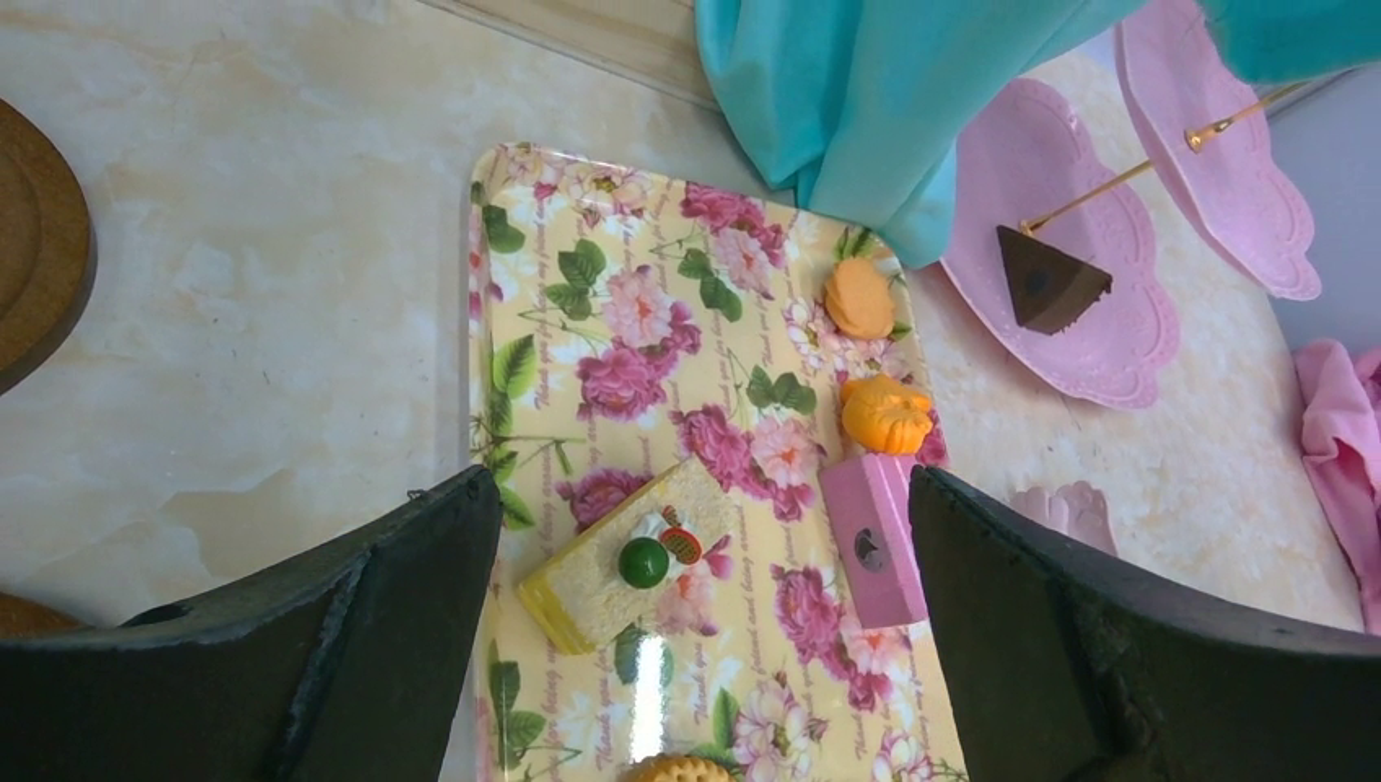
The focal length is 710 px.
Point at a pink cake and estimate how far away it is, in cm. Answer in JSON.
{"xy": [865, 484], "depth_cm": 27.7}
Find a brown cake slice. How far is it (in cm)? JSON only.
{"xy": [1057, 285], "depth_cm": 40.0}
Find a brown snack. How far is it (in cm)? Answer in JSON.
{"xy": [860, 308], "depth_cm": 32.5}
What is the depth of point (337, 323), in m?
0.22
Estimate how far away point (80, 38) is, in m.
0.21
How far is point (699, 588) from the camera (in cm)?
25.0
